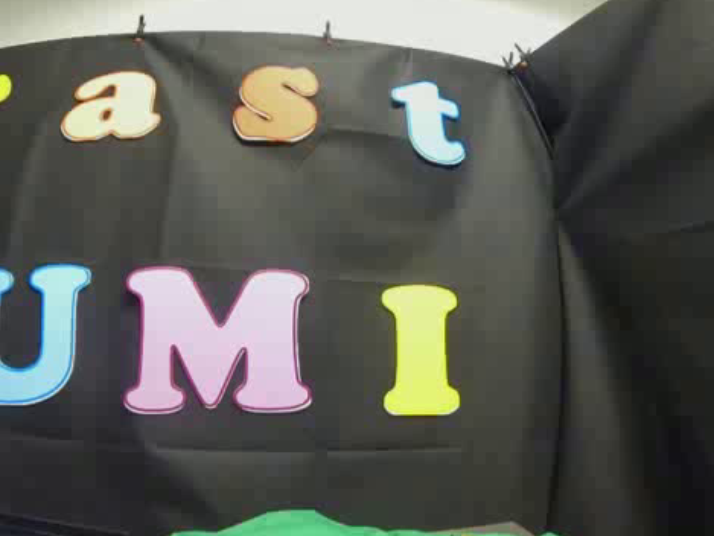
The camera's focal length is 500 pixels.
Question: Work out how far the black cloth wall at (255, 227) is from the camera's viewpoint. Give it in cm.
Answer: I'd estimate 101.3cm.

Question: Not the pixel distance, the real one: how far is the black cloth wall at (255, 227) from the spot at pixel (623, 445)? Give it in cm.
Answer: Roughly 89.9cm.

Question: Estimate the camera's range to the spot at pixel (532, 308). Give it in cm.
Answer: That's 105.3cm.

Question: Are the camera and the spot at pixel (623, 445) separated by more than 37cm?
Answer: Yes

Question: How far is the spot at pixel (219, 11) from where the picture was taken? Give it in cm.
Answer: Somewhere near 118.7cm.

Question: ok so the spot at pixel (600, 453) and the spot at pixel (542, 70), which one is further away from the camera in this shot
Answer: It's the spot at pixel (542, 70).

Question: Which one's further back, the spot at pixel (707, 139) or the spot at pixel (32, 527)?
Answer: Looks like the spot at pixel (707, 139).

Question: Determine the distance from the spot at pixel (707, 139) to the spot at pixel (219, 11). Give it in cm.
Answer: It's about 122.0cm.

